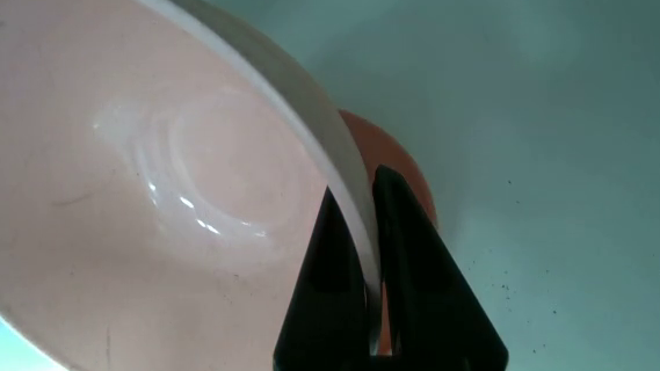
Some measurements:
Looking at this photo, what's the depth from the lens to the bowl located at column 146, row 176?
16.0 cm.

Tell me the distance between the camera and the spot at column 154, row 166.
15.8 cm.

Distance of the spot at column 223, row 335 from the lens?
15.3 cm.

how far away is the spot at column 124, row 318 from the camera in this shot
15.6 cm.

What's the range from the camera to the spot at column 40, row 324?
14.3 cm.

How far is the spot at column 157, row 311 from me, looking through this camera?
15.9 cm.

